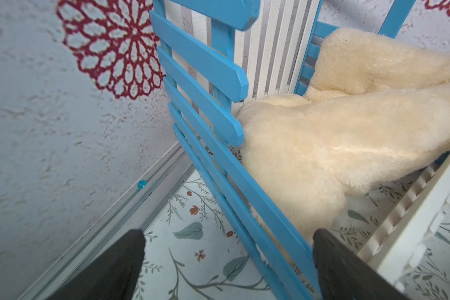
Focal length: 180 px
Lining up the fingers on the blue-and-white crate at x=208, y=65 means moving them 0.017 metres to the left and 0.070 metres up.
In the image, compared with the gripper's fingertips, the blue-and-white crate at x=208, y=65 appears higher.
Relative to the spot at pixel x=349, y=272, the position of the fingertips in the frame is higher.
